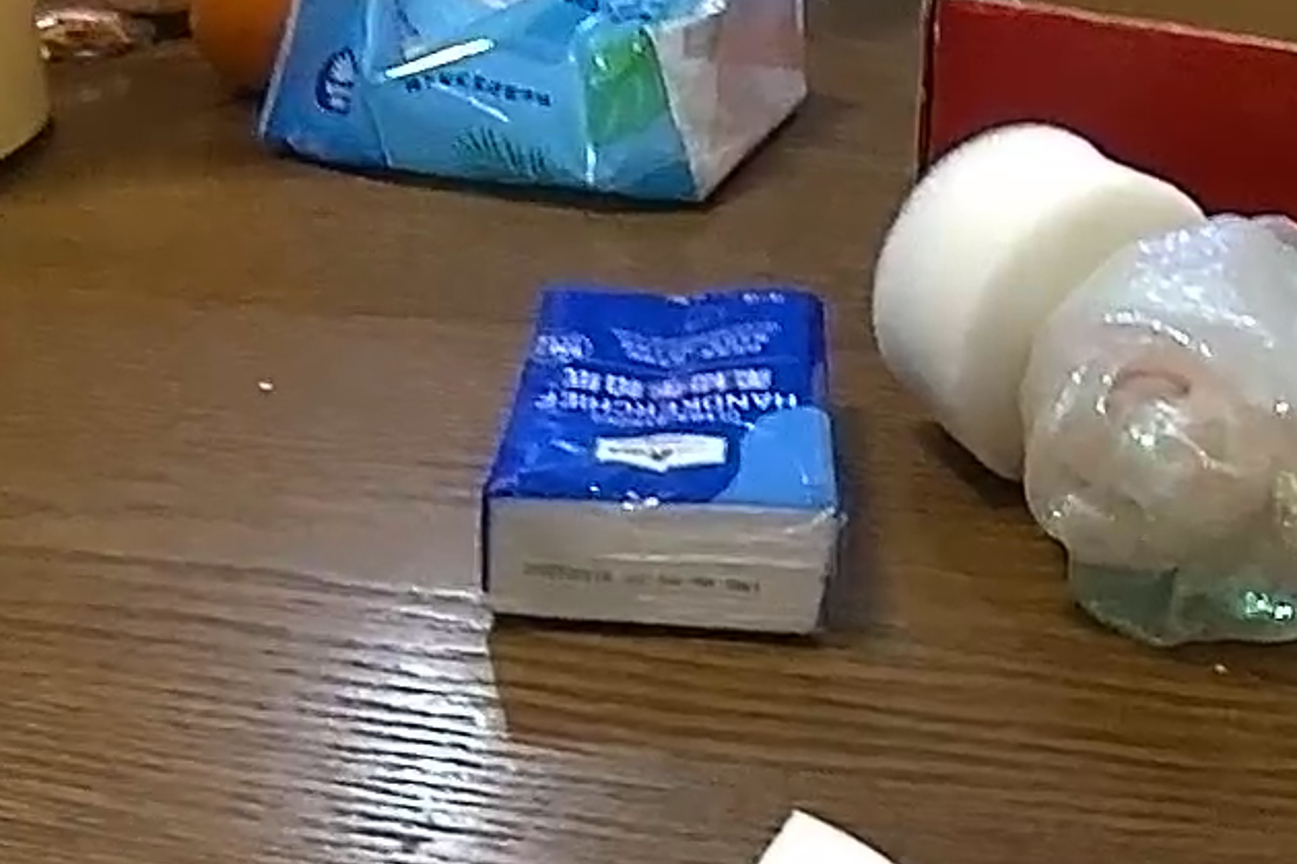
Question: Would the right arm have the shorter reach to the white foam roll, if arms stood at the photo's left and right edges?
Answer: yes

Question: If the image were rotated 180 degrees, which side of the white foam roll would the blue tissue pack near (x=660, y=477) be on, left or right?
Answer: right

